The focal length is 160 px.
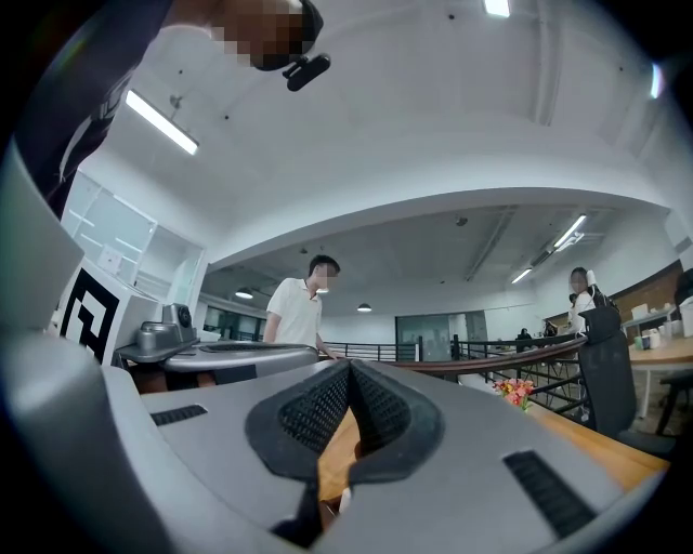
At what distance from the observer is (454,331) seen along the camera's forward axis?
405.0 cm

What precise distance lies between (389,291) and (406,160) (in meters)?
3.745

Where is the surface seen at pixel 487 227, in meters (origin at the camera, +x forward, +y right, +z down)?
(2.426, 2.596, -0.930)

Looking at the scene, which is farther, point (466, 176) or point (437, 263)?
point (437, 263)

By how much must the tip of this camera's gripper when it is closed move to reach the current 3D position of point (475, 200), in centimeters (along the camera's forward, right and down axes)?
(100.8, 110.1, -71.4)

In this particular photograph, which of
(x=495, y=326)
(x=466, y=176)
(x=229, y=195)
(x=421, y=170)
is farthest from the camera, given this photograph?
(x=495, y=326)

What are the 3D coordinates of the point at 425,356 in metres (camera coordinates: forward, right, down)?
(4.171, 2.198, 2.271)

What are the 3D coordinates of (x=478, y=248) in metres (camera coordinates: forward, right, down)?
(2.965, 2.808, -0.635)

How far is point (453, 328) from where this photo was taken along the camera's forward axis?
408.6 centimetres

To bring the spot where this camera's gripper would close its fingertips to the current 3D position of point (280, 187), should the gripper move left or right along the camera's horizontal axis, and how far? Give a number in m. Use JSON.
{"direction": "left", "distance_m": 0.995}

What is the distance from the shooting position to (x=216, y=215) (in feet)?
8.457

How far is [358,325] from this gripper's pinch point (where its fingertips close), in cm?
480.1

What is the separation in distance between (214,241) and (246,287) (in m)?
2.520

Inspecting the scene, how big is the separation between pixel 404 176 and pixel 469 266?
135.78 inches

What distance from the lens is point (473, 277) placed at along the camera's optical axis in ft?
12.736

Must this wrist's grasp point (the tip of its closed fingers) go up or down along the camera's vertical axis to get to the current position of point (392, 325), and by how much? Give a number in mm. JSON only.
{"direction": "down", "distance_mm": 1277}

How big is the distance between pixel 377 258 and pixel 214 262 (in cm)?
325.6

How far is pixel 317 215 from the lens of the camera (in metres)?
1.602

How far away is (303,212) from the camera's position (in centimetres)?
171.8

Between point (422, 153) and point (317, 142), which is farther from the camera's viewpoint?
point (317, 142)

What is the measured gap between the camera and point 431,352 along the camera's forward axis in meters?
4.136

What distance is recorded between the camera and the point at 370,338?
14.618 ft

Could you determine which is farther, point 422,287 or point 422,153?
point 422,287

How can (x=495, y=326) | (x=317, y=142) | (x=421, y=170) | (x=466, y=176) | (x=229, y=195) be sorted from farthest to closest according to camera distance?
(x=495, y=326)
(x=229, y=195)
(x=317, y=142)
(x=421, y=170)
(x=466, y=176)

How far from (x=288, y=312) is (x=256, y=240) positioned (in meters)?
1.422

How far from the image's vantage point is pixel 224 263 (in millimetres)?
2453

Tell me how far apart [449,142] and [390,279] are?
3541 millimetres
